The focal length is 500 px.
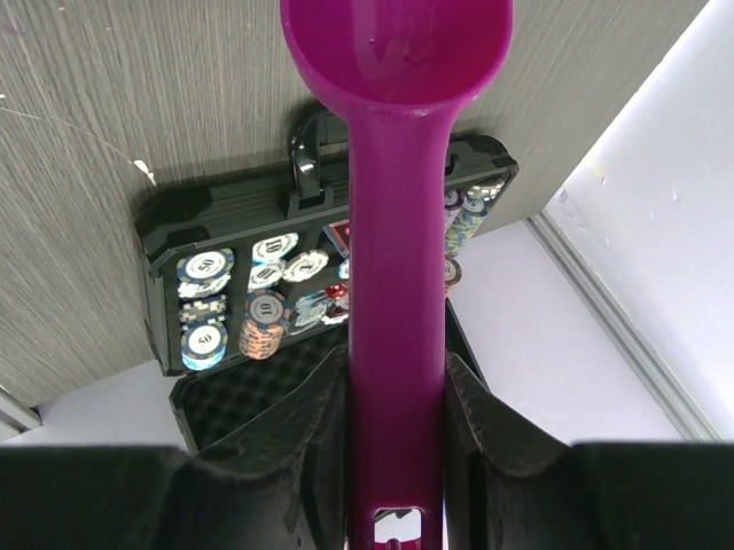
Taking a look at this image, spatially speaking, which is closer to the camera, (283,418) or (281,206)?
(283,418)

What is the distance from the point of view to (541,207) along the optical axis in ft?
2.53

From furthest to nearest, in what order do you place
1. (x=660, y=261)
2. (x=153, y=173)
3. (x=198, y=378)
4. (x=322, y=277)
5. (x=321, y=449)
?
(x=660, y=261) > (x=198, y=378) > (x=322, y=277) > (x=153, y=173) > (x=321, y=449)

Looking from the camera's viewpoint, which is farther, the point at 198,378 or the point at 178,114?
the point at 198,378

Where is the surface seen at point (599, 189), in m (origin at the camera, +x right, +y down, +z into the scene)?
(0.331, -0.122, 0.682)

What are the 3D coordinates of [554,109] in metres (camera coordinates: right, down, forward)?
(0.200, -0.177, 0.515)

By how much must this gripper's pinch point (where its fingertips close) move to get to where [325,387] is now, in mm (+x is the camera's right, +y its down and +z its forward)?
(-17, 2, -51)

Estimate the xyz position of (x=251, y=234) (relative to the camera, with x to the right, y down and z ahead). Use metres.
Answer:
(-0.076, -0.027, 0.340)

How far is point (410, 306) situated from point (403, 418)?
0.03 metres

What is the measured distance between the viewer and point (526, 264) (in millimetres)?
749

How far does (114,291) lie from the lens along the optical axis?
41.3 cm

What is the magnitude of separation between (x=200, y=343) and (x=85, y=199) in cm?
16.5

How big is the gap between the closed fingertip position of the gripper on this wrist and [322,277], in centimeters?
30.4

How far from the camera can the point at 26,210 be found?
0.30 meters

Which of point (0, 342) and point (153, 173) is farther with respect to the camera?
point (0, 342)

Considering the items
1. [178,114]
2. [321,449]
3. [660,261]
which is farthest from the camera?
[660,261]

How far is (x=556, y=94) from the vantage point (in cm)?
48.9

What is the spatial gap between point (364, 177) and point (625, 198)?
0.65 meters

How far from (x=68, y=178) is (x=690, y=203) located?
24.77 inches

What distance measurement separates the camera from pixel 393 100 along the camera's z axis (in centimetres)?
11.3

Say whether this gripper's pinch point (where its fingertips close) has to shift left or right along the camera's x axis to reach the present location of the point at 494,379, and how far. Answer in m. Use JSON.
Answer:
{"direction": "right", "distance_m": 0.161}

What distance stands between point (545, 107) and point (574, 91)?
35mm

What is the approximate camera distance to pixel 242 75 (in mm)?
294

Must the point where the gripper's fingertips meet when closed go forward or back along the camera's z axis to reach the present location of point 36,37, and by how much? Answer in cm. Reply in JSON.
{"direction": "forward", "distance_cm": 7.9}

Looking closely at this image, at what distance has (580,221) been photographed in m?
0.73

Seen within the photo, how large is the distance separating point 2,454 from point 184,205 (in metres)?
0.32

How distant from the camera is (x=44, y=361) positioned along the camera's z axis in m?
0.45
